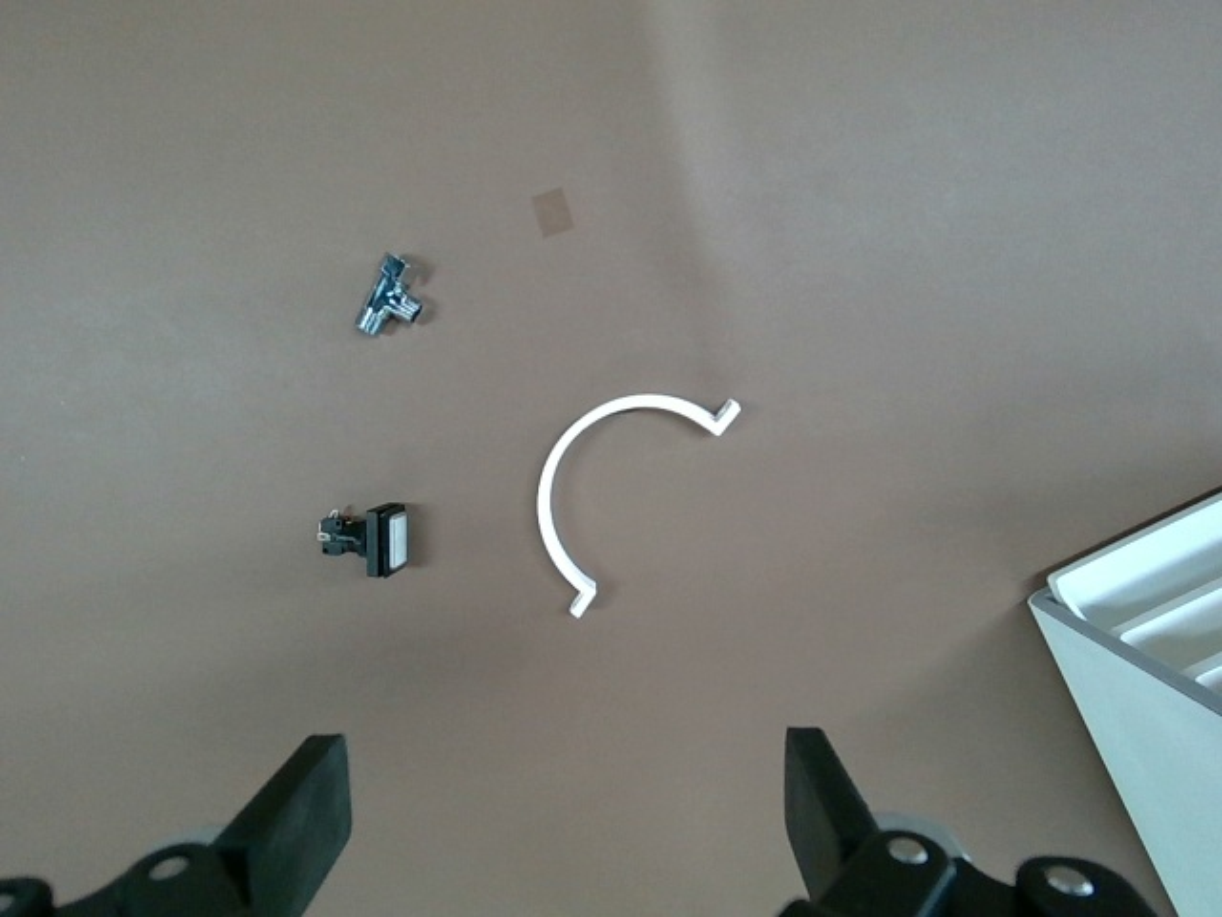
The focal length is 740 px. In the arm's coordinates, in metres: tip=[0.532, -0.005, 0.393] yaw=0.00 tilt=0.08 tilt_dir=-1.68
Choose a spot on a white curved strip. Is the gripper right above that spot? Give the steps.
White curved strip: pixel (547, 495)
Going straight down, the gripper lands at: (607, 462)
Offset right in the picture ≈ -0.046 m
Offset up in the picture ≈ -0.021 m
Picture right, in the arm's axes = (cos(yaw), sin(yaw)) = (cos(0.00), sin(0.00)) = (1.000, 0.000)
Picture up, in the arm's axes = (-sin(yaw), cos(yaw)) = (0.000, 1.000)
Move = offset right × picture right + offset up × picture up = -0.046 × (1.000, 0.000) + (-0.021) × (0.000, 1.000) = (-0.046, -0.021) m
Target = tip + move = (0.532, -0.005) + (-0.046, -0.021) = (0.486, -0.026) m
Length of the move = √((-0.046)² + (-0.021)²) = 0.051 m
Lined up (within 0.02 m)? 0.051 ≥ 0.02, so no
